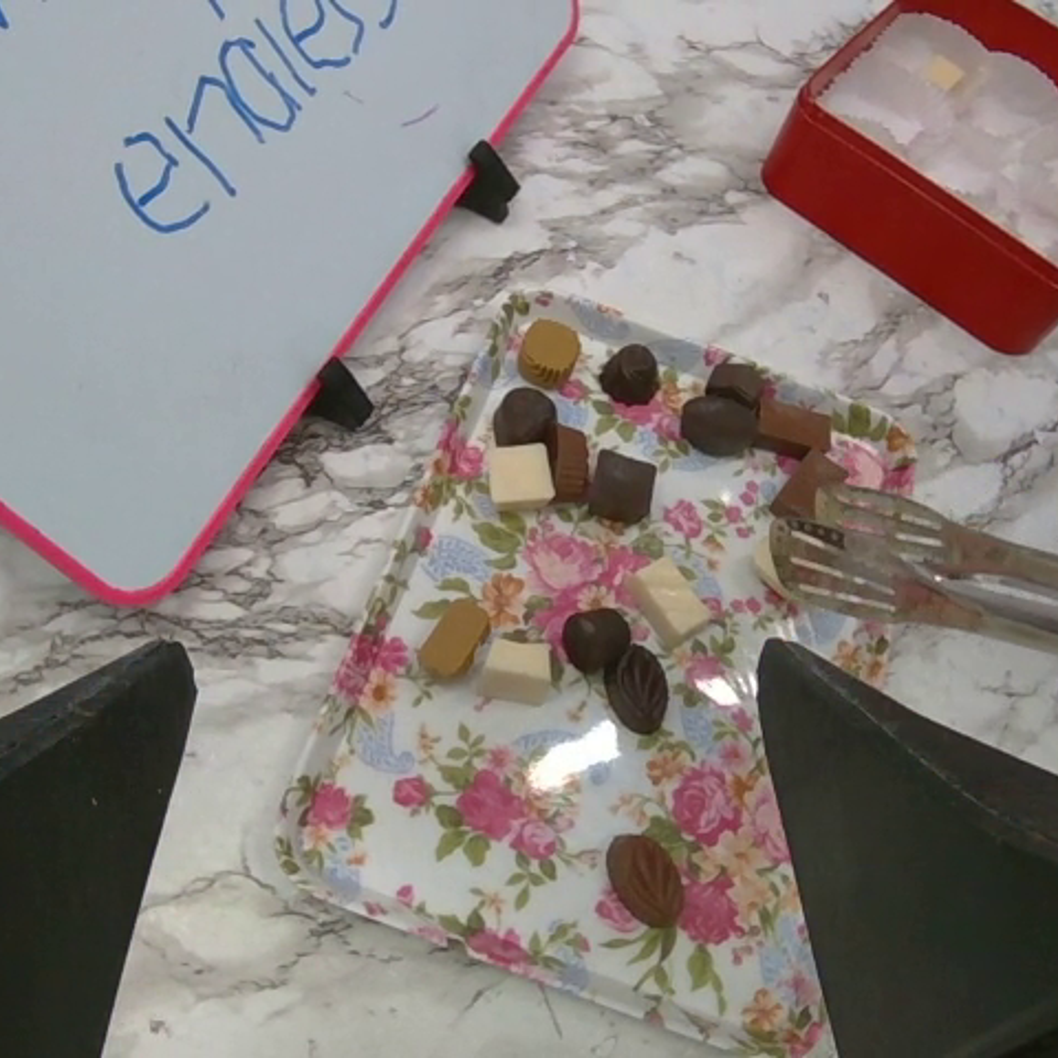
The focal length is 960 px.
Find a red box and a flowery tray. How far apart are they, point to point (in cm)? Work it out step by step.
Red box: at (843, 181), depth ≈ 50.8 cm
Flowery tray: at (459, 799), depth ≈ 36.9 cm
Offset across the image ≈ 35.1 cm
Depth offset = 50.8 - 36.9 = 13.9 cm
Total distance = √(offset across the image² + depth offset²) = √(35.1² + 13.9²) = 37.8 cm
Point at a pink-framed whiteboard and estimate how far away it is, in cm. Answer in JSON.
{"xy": [58, 214], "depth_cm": 32.5}
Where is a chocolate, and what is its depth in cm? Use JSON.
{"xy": [629, 375], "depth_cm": 45.0}
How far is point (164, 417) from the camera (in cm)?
36.0
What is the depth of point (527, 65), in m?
0.50
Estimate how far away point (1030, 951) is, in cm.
7.2
